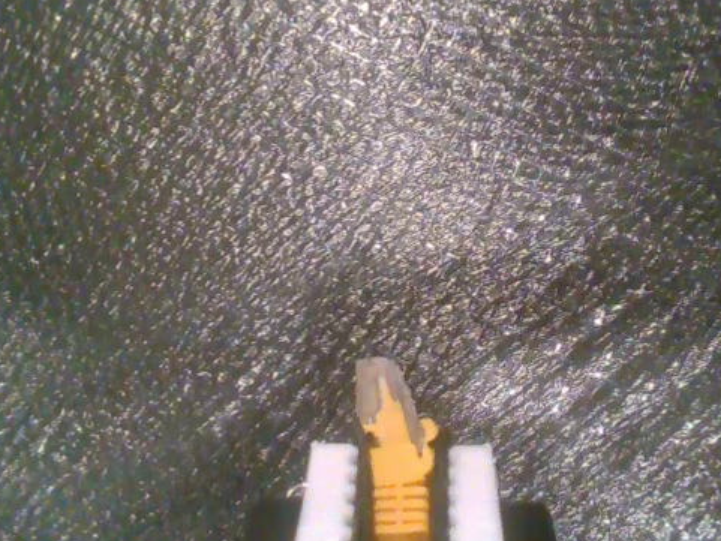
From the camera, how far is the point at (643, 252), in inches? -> The depth of the point at (643, 252) is 13.2 in.
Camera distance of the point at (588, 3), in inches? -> The range from the camera to the point at (588, 3) is 13.7 in.
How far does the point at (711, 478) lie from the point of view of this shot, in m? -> The point at (711, 478) lies at roughly 0.322 m from the camera.
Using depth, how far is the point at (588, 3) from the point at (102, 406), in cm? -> The direct distance between the point at (588, 3) and the point at (102, 406) works out to 23.9 cm.
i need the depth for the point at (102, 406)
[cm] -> In this image, the depth of the point at (102, 406) is roughly 35.0 cm.
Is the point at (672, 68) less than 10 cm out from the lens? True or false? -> False
